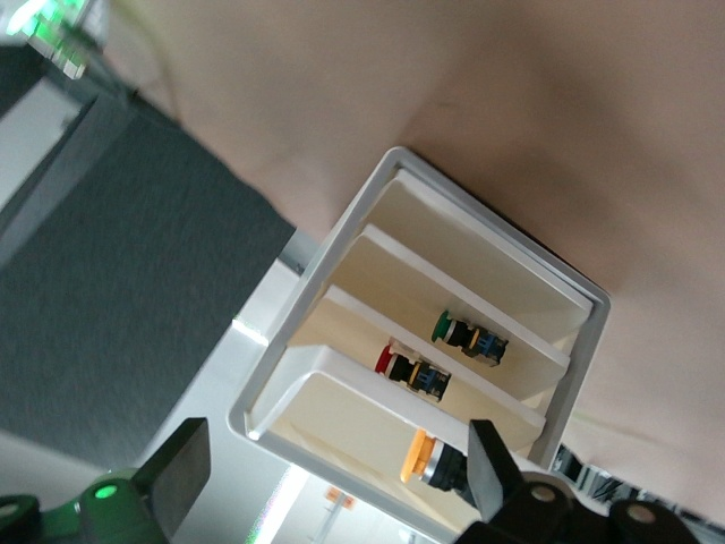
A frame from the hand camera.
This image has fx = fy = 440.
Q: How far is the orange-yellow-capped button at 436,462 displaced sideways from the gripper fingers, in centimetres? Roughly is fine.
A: right by 5
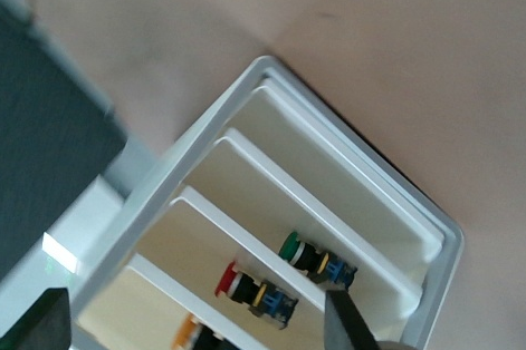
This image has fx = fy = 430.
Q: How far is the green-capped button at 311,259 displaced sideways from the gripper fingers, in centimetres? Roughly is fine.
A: right by 10
